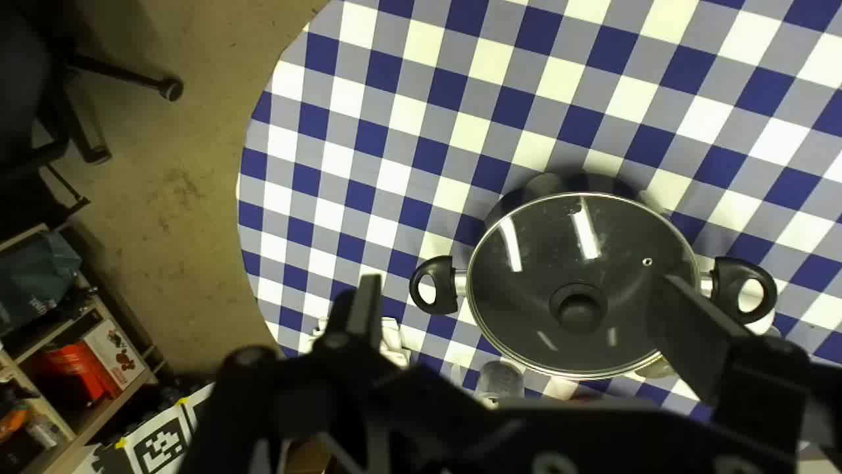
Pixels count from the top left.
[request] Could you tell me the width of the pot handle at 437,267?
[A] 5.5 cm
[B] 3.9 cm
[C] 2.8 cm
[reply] [A] 5.5 cm
